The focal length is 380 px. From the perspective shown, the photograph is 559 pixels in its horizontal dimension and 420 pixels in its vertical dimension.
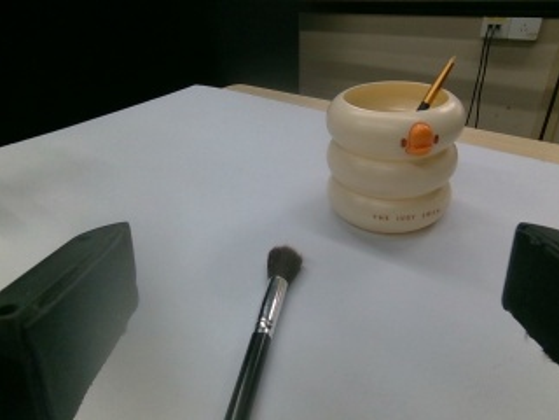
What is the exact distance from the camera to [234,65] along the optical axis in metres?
1.42

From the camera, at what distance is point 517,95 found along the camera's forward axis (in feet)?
4.44

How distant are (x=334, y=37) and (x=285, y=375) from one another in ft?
5.78

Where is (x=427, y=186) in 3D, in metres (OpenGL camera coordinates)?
(0.108, 0.017, -0.277)

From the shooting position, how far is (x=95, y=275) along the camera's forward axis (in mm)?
72

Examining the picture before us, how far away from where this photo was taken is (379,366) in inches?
8.30

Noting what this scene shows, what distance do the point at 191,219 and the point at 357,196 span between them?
0.497ft

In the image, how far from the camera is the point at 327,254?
29.4 centimetres

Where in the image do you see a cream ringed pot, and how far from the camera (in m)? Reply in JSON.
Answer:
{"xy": [393, 156], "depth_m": 0.265}

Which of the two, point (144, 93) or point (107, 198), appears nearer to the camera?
point (107, 198)

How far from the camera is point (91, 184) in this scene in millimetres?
422

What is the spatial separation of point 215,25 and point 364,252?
4.160 ft

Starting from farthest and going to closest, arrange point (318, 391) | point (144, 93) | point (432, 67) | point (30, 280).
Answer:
point (432, 67)
point (144, 93)
point (318, 391)
point (30, 280)

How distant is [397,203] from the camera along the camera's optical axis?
0.29 metres

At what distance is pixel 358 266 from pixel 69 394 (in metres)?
0.23

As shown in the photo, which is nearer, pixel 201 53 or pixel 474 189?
pixel 474 189

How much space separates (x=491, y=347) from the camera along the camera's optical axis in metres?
0.21

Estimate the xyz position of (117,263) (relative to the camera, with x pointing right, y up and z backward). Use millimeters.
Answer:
(-34, -11, -80)

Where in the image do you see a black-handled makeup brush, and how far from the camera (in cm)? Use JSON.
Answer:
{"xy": [262, 335], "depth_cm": 22.4}
